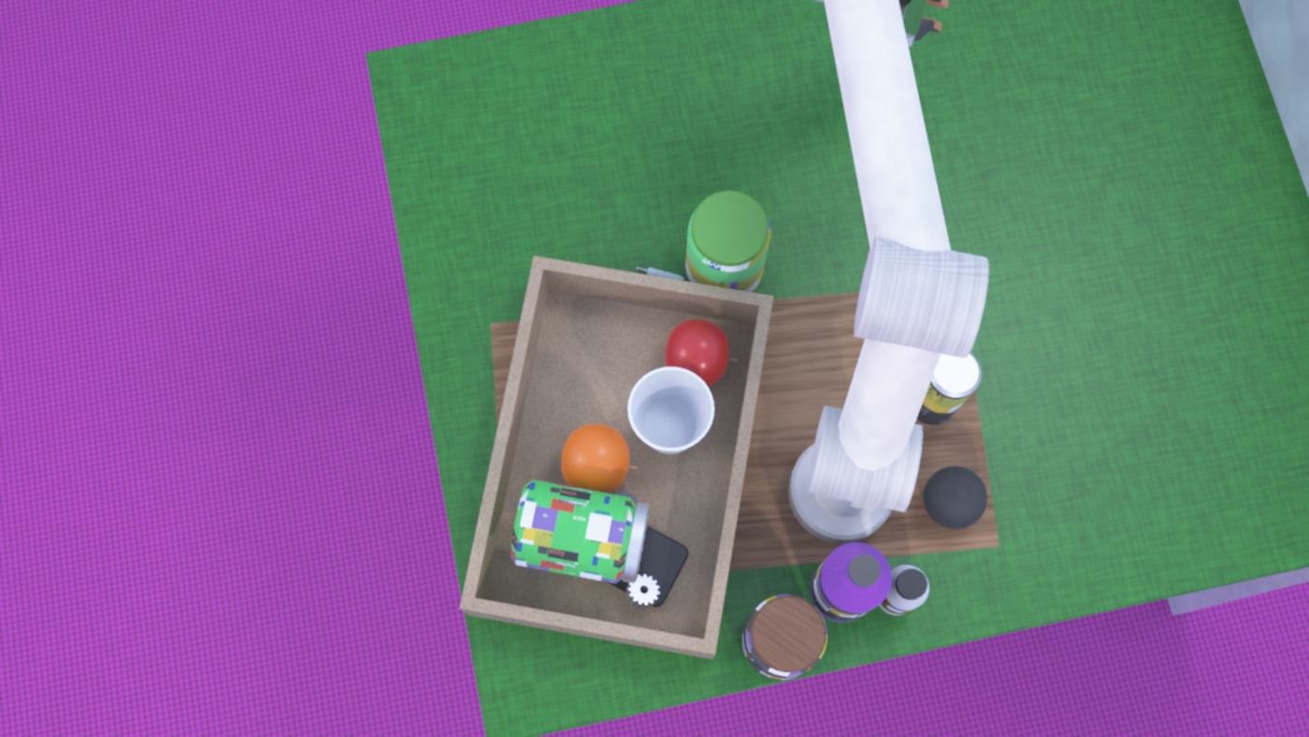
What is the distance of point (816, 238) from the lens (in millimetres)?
1599

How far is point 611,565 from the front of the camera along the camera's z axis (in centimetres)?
138.7

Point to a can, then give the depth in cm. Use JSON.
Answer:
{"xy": [949, 388], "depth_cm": 141.5}

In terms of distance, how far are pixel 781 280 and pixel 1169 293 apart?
1.425ft

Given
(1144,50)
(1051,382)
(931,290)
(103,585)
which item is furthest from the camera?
(103,585)

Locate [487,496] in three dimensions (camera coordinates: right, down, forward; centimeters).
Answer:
(-17.1, 13.1, 144.7)

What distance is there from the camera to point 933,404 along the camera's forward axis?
4.801 feet

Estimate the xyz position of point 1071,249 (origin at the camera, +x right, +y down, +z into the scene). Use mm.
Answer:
(470, -135, 1595)

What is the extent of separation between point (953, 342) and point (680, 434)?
0.457 metres

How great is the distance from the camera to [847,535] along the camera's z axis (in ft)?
4.844

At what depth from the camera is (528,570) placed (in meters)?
1.499

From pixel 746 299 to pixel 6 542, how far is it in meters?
1.449

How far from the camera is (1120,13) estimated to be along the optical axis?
1.671 meters

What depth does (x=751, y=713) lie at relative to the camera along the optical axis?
2.231 meters

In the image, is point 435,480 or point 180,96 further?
point 180,96

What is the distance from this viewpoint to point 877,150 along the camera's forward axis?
1.186 metres

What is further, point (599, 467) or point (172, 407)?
point (172, 407)

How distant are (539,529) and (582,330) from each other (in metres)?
0.275
